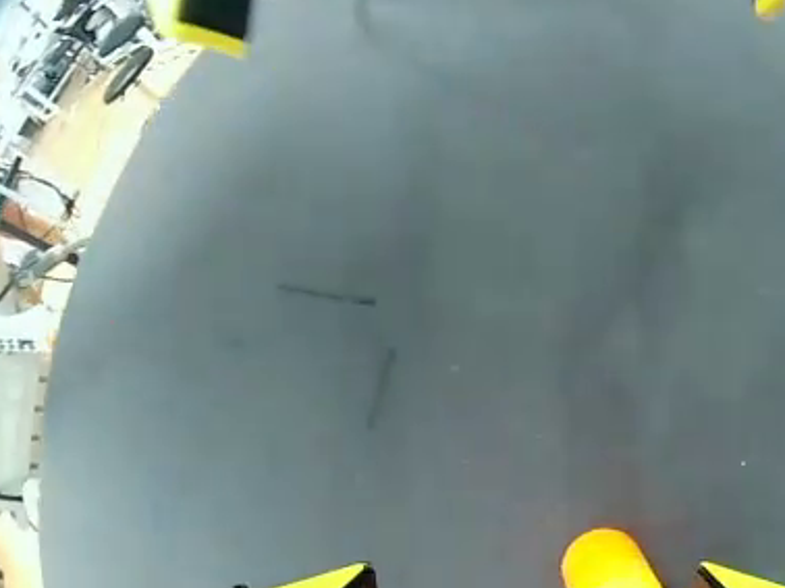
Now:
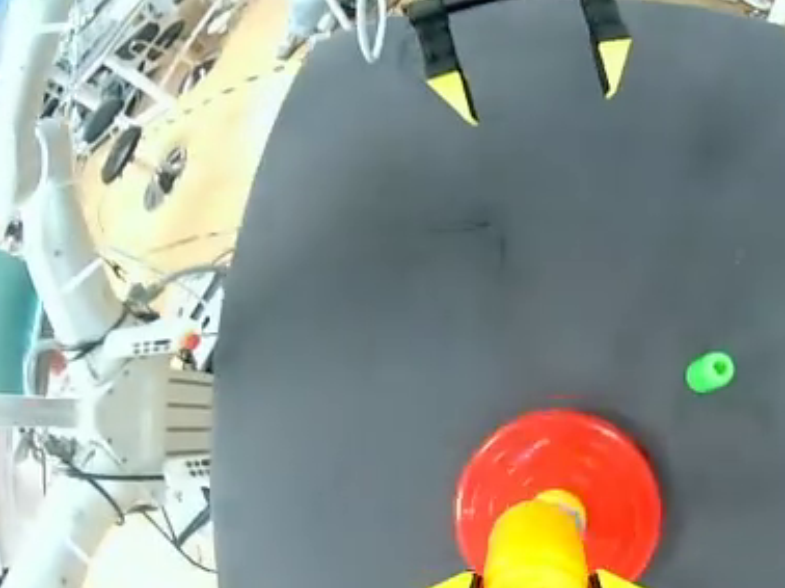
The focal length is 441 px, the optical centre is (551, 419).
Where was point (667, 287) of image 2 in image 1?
[702, 527]
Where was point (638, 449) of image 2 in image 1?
out of view
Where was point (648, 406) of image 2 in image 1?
out of view
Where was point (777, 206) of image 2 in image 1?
out of view
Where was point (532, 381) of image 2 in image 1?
out of view
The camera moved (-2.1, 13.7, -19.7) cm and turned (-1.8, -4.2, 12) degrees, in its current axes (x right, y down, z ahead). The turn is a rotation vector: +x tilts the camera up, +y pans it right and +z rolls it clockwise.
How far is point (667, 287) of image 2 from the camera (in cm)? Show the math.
Same point in image 1: (702, 527)
Lens distortion: too large to triangulate
Estimated depth ≈ 35.8 cm
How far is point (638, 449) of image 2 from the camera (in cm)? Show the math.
Same point in image 1: out of view, so can't triangulate
Estimated depth ≈ 35.8 cm
